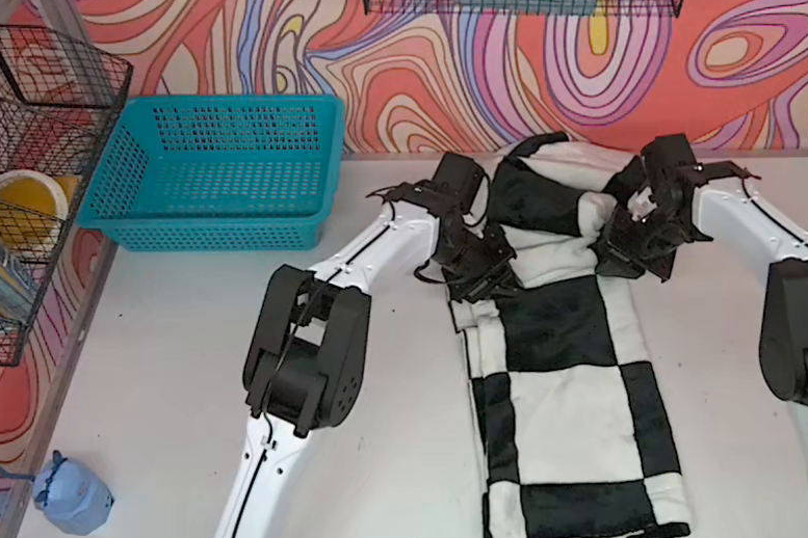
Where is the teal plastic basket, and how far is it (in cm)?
(193, 173), 120.9 cm
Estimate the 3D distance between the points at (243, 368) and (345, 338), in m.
0.102
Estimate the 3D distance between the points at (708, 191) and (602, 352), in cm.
27.6
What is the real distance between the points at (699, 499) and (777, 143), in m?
0.651
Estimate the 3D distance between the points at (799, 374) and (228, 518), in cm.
50.8
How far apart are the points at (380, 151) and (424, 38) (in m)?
0.229
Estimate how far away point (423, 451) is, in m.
0.913
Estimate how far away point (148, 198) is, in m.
1.175
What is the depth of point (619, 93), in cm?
118.5
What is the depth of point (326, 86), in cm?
116.4
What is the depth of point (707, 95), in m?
1.182
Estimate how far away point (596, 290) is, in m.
1.051
